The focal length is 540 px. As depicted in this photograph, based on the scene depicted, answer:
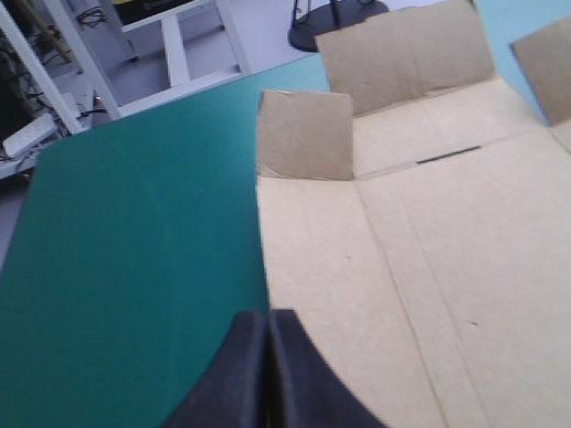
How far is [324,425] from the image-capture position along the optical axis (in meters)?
0.075

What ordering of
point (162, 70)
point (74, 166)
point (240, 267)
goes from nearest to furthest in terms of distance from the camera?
1. point (240, 267)
2. point (74, 166)
3. point (162, 70)

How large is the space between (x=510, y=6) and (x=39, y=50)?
10.911ft

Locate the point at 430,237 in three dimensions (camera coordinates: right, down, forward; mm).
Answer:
(116, 19, 446)

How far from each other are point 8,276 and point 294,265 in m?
0.319

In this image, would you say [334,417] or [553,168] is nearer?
[334,417]

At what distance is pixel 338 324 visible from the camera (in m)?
0.399

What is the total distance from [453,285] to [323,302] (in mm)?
96

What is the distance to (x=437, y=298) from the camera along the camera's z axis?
40.6cm

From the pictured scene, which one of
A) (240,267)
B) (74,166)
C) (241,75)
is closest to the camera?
(240,267)

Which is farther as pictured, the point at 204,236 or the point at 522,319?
the point at 204,236

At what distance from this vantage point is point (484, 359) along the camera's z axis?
0.369 m

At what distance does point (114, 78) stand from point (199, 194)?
245.4cm

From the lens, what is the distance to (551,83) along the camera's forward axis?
48.1 cm

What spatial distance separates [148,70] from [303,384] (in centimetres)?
287.3

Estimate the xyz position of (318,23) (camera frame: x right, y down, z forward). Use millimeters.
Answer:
(159, -924, 2655)

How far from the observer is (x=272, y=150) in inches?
19.52

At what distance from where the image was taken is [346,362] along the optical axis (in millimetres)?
378

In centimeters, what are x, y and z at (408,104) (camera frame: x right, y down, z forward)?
(12.6, -11.4, 57.2)

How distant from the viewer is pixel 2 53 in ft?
6.595

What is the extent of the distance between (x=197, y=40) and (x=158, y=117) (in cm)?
232.4

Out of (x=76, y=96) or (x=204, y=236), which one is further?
(x=76, y=96)

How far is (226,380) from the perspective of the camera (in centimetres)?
8.7
